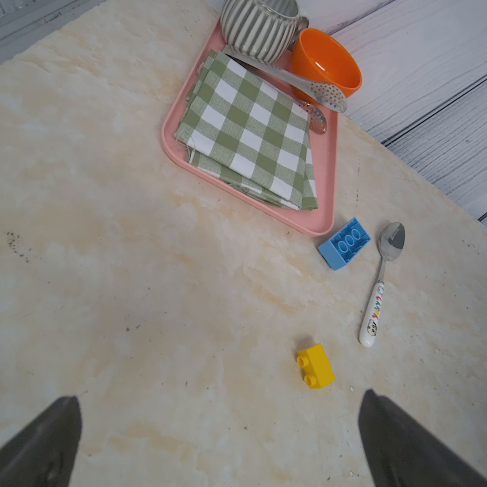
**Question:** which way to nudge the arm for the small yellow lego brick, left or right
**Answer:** Right.

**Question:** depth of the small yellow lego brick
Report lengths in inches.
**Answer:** 10.6 in.

